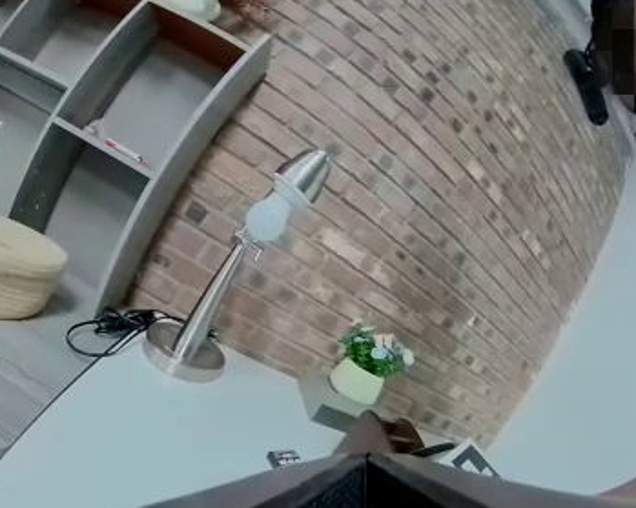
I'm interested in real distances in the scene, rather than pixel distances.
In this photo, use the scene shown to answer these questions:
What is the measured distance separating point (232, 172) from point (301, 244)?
222 millimetres

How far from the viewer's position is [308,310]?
0.66 meters

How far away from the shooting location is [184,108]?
573 millimetres

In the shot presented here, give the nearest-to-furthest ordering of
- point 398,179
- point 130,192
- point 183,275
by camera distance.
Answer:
point 130,192 < point 183,275 < point 398,179

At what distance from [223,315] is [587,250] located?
56.31 inches

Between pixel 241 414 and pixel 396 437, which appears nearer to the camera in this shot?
pixel 396 437

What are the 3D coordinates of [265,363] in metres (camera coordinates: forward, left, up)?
(0.645, 0.137, -0.264)

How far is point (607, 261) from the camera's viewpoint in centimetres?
86.8

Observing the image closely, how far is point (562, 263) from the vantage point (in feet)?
2.79

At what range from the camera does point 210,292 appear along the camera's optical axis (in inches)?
18.33

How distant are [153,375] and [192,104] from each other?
539 mm

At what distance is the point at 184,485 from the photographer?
0.21 meters

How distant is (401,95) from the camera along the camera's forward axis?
683 millimetres

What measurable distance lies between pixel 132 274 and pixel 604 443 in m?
1.50

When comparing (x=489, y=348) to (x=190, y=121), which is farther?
(x=489, y=348)

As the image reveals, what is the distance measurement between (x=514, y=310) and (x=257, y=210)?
92.3 cm

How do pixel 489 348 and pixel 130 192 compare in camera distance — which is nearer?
pixel 130 192

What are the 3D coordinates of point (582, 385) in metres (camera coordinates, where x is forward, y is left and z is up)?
(0.683, -1.021, -0.455)

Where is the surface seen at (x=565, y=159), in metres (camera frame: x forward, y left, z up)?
(0.828, -0.923, 0.432)

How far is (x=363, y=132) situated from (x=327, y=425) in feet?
2.23

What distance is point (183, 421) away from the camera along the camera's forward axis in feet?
1.02

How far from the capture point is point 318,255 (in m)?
0.66

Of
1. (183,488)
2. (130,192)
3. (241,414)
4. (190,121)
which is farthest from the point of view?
(130,192)
